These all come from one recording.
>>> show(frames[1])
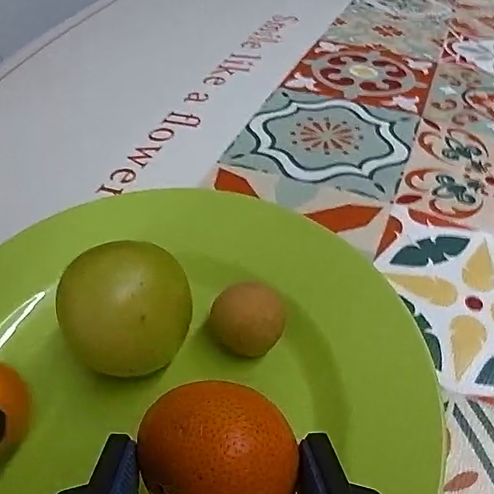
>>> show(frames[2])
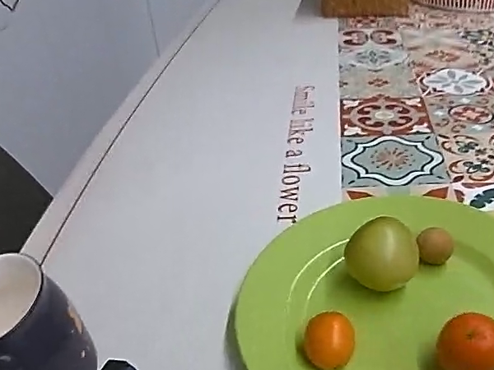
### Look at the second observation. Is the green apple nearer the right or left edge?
right

